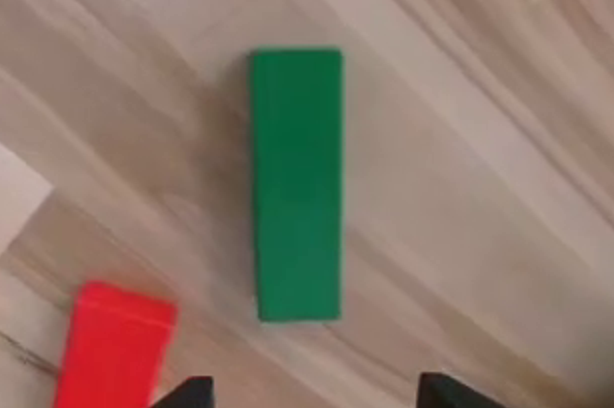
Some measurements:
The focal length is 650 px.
In the camera's image, would moving the green block seen at (x=297, y=75) straight to the left head it toward the red block seen at (x=123, y=321)?
yes
Picture this frame reflected across its horizontal center line. On which side of the green block seen at (x=297, y=75), right or left, does the red block seen at (x=123, y=321) land?
left
